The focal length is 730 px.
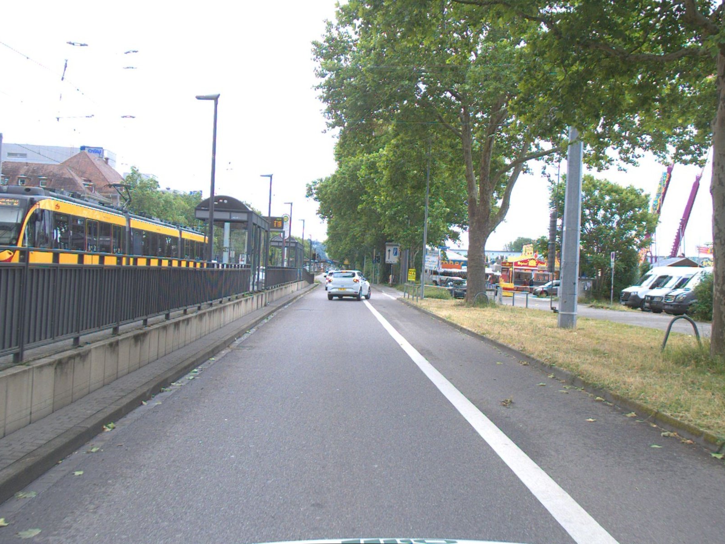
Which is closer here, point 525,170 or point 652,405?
point 652,405

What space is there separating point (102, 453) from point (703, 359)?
982 centimetres

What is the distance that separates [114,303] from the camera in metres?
8.88

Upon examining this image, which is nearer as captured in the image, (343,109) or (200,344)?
(200,344)

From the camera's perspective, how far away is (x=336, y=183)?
7175cm

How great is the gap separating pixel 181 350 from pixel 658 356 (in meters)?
8.43

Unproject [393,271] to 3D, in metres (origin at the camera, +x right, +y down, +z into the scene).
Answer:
(3.27, -0.04, 76.18)

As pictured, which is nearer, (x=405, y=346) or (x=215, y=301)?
(x=405, y=346)

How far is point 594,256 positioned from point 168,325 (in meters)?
45.2

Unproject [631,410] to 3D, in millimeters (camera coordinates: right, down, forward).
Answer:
(3093, 1510, 8433)

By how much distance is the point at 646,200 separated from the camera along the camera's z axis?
171 ft

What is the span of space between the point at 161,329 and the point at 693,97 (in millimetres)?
13050

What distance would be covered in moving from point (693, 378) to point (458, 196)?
49.2 m

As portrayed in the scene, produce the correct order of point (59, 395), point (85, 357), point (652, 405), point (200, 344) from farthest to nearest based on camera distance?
point (200, 344) > point (652, 405) > point (85, 357) > point (59, 395)

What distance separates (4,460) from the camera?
16.9ft

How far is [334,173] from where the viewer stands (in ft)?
243

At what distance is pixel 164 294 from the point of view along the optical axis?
11.5m

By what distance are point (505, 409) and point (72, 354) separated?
4648mm

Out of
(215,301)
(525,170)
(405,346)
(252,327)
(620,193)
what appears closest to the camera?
(405,346)

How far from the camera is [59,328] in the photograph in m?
7.10

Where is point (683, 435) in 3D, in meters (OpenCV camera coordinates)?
(3.13, 1.52, 7.15)

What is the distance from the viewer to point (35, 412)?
20.4 ft

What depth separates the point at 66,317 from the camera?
732 centimetres
